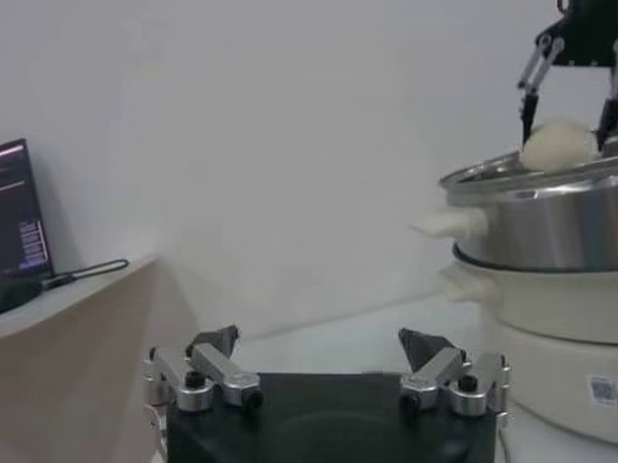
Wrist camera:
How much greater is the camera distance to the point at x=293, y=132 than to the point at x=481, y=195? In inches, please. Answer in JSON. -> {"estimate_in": 14.7}
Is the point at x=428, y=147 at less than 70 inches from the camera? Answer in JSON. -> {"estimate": true}
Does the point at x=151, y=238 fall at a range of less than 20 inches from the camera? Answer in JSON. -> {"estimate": false}
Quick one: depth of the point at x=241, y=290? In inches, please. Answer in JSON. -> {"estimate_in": 30.1}
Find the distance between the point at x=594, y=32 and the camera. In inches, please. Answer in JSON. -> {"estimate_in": 15.2}
